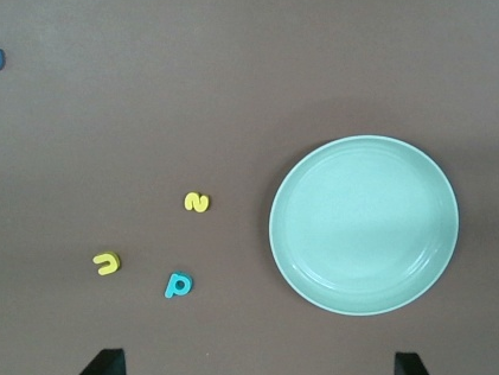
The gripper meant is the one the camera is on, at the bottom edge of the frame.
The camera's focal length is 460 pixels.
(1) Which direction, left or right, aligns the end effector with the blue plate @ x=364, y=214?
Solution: Right
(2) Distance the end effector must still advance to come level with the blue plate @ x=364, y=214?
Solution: Approximately 33.6 centimetres
